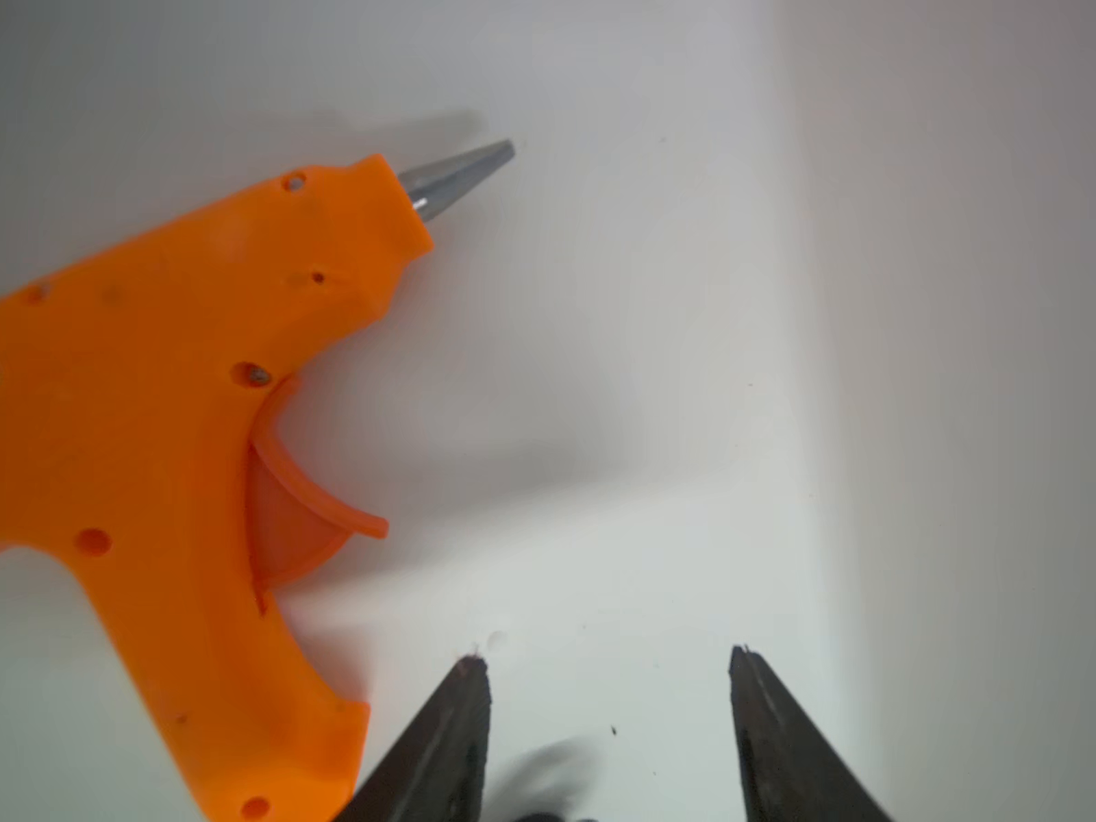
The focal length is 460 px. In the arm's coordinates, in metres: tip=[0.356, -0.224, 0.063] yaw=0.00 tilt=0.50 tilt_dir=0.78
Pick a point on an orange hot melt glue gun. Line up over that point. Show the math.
Orange hot melt glue gun: at (117, 460)
Spot straight below the gripper: (548, 586)
Gap right in the image ≈ -0.081 m
Gap up in the image ≈ 0.045 m
Image right, in the arm's axes = (cos(yaw), sin(yaw)) = (cos(0.00), sin(0.00)) = (1.000, 0.000)
Image up, in the arm's axes = (-sin(yaw), cos(yaw)) = (0.000, 1.000)
Move = gap right · image right + gap up · image up = -0.081 · (1.000, 0.000) + 0.045 · (0.000, 1.000) = (-0.081, 0.045) m
New position = tip + move = (0.356, -0.224) + (-0.081, 0.045) = (0.275, -0.179) m
Length of the move = √((-0.081)² + 0.045²) = 0.093 m
Lined up to begin with (within 0.02 m)? 0.093 ≥ 0.02, so no
